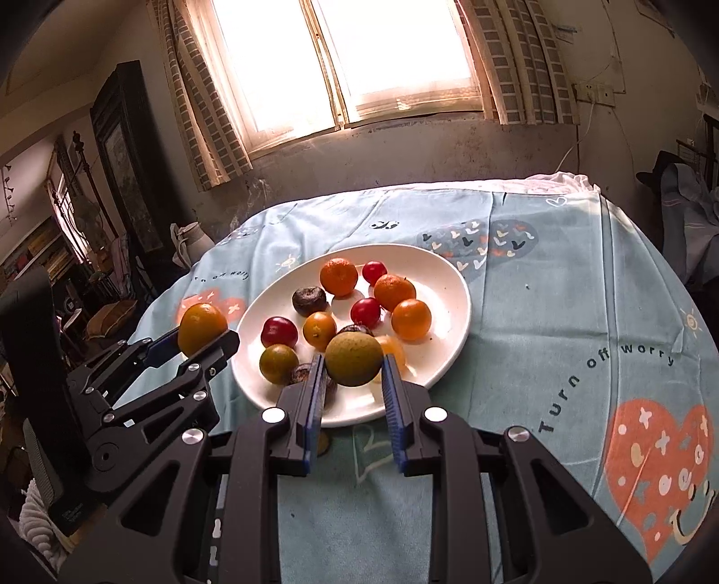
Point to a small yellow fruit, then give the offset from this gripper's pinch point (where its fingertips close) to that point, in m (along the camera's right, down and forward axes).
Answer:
[325,445], offset (-0.026, 0.084, 0.066)

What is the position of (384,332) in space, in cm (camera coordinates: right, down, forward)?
(2.9, 4.0, 27.8)

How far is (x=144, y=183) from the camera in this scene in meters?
1.125

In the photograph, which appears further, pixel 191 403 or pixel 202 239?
pixel 202 239

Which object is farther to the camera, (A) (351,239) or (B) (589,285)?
(A) (351,239)

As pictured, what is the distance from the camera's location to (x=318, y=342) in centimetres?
26.7

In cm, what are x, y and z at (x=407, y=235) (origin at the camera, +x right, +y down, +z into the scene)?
(7.8, -8.7, 40.5)

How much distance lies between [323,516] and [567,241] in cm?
40.0

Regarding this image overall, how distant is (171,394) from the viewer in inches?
4.40

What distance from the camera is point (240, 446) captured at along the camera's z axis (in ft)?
0.202

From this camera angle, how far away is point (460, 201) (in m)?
0.466

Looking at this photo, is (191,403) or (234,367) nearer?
(191,403)

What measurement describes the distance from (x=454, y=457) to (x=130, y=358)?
199 mm

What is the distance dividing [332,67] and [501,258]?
3.182 ft

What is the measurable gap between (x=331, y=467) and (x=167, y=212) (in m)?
1.682

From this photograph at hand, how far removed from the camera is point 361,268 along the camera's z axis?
0.366 m

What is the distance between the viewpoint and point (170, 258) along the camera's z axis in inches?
55.30

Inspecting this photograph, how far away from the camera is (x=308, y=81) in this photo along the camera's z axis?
85.5cm

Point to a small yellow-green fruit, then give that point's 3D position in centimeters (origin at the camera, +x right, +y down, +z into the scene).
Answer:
[354,360], at (-0.1, 2.9, 11.9)
